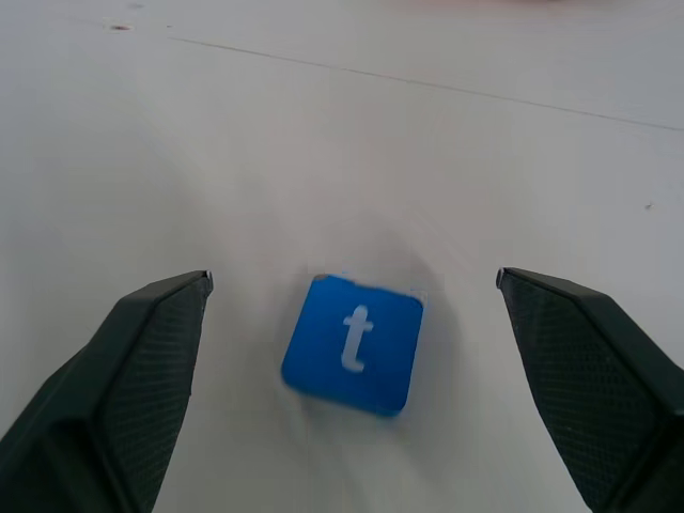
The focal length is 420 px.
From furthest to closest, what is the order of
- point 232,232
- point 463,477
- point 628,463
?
1. point 232,232
2. point 463,477
3. point 628,463

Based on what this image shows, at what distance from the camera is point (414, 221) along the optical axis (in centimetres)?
14.2

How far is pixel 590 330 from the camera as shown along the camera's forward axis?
6.8 cm

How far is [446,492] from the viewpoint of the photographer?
97 millimetres

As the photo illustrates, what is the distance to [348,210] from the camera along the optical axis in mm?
147

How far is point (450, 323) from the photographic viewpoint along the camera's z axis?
0.12 m

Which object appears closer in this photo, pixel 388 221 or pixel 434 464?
pixel 434 464

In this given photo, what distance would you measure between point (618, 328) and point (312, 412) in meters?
0.07

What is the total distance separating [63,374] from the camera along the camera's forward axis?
0.06m

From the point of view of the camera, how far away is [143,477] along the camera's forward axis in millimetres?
66

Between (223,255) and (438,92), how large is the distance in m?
0.12

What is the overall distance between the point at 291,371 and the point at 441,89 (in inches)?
5.69

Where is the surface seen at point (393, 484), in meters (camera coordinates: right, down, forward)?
(0.014, 0.054, 0.100)

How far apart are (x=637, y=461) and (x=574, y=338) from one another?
20mm

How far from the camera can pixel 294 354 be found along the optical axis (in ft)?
0.35

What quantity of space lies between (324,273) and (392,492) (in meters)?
0.06

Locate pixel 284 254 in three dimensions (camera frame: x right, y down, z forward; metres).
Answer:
(-0.017, 0.000, 0.136)

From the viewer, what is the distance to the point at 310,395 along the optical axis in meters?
0.11

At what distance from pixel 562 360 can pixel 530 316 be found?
0.55 inches

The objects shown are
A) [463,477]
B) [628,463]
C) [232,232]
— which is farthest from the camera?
[232,232]

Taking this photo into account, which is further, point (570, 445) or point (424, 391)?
point (424, 391)

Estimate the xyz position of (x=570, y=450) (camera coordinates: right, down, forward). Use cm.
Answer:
(4.1, 3.4, 7.4)

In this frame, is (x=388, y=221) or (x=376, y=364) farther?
(x=388, y=221)
